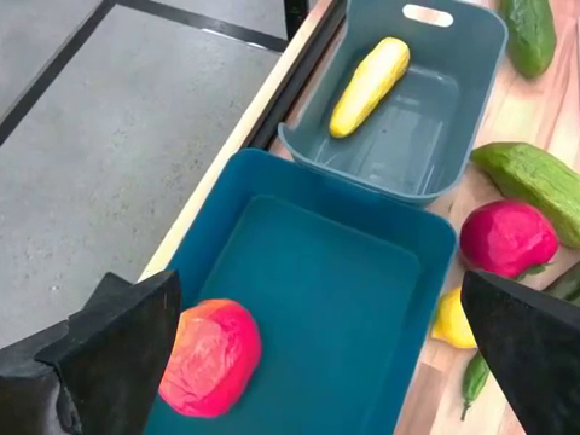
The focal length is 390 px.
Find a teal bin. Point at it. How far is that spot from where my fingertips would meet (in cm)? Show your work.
Where the fingertips would meet: pixel (322, 290), depth ~ 11.0 cm
Teal bin: pixel (401, 156), depth ~ 37.9 cm
Forward = object depth - fingertip depth = 37.9 - 11.0 = 26.9 cm
Right of the fingertips ~ 10.1 cm
Down from the fingertips ~ -8.2 cm
Total distance = sqrt(forward**2 + right**2 + down**2) = sqrt(26.9**2 + 10.1**2 + (-8.2)**2) = 29.9 cm
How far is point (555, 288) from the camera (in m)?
0.303
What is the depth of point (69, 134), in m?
1.457
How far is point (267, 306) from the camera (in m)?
0.336
